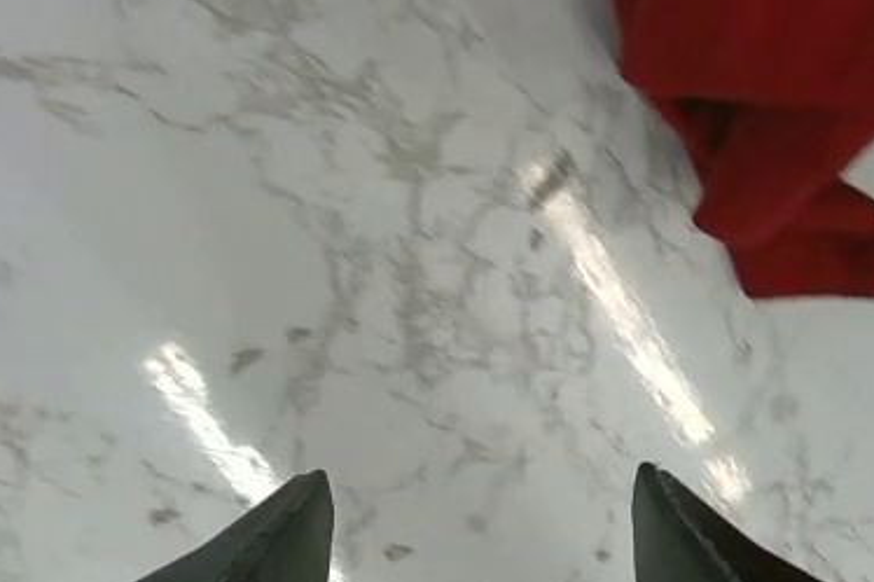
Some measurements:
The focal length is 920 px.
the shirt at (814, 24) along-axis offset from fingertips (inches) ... 6.6
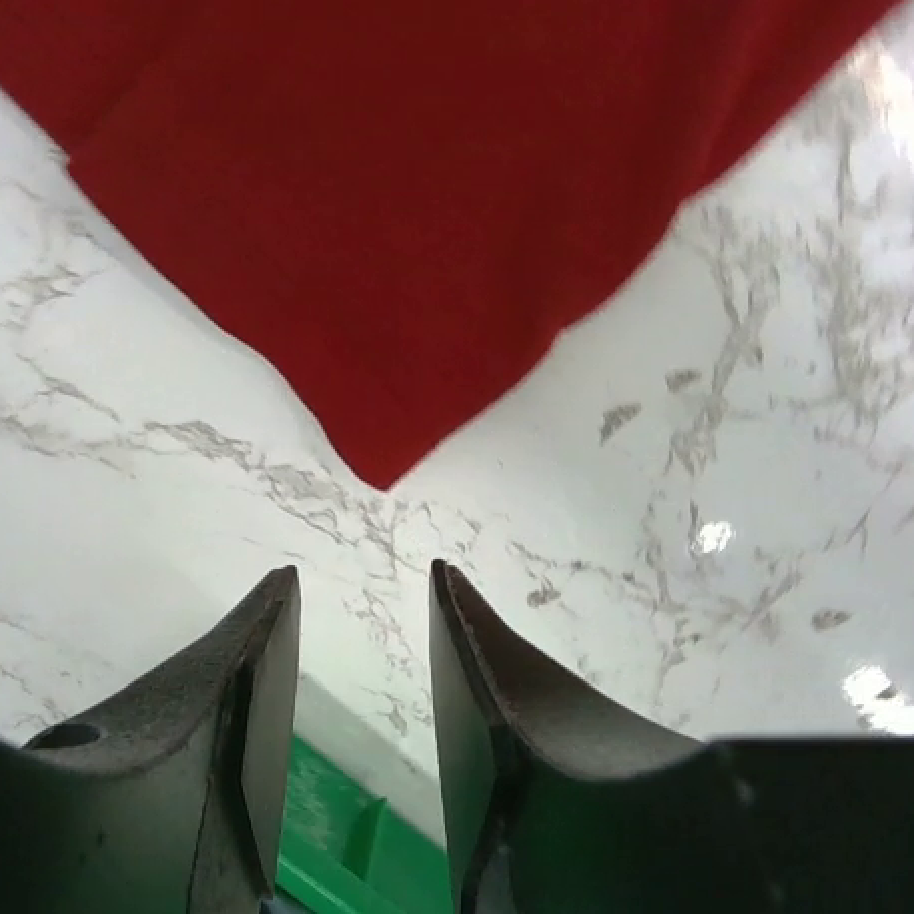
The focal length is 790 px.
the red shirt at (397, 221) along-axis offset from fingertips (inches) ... 4.0
